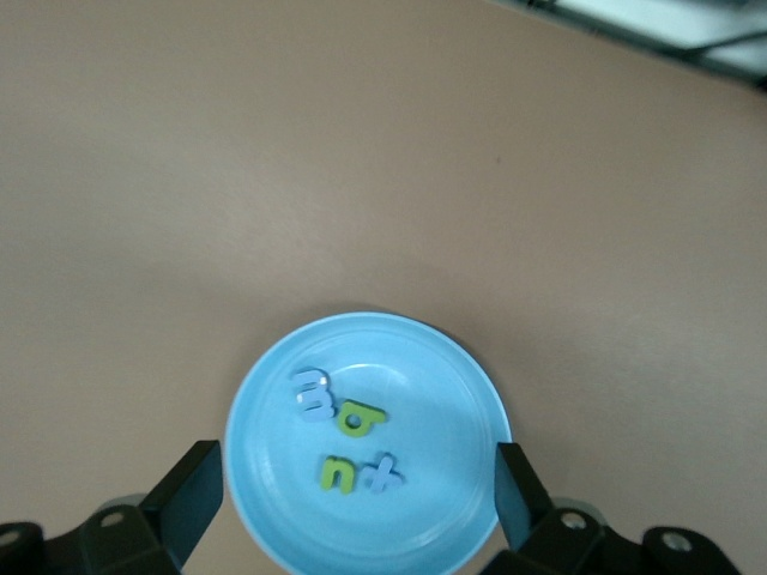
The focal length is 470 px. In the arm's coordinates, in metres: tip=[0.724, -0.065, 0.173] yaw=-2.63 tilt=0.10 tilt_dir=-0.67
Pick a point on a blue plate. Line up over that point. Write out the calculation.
Blue plate: at (368, 482)
Going straight down, the gripper lands at: (383, 380)
Error right in the image ≈ -0.013 m
Error up in the image ≈ -0.075 m
Image right, in the arm's axes = (cos(yaw), sin(yaw)) = (cos(-2.63), sin(-2.63)) = (-0.872, -0.490)
Image up, in the arm's axes = (-sin(yaw), cos(yaw)) = (0.490, -0.872)
Move = error right × image right + error up × image up = -0.013 × (-0.872, -0.490) + (-0.075) × (0.490, -0.872) = (-0.025, 0.072) m
New position = tip + move = (0.724, -0.065) + (-0.025, 0.072) = (0.699, 0.007) m
Distance to move = √((-0.025)² + 0.072²) = 0.076 m
Lined up already (within 0.02 m)? 0.076 ≥ 0.02, so no
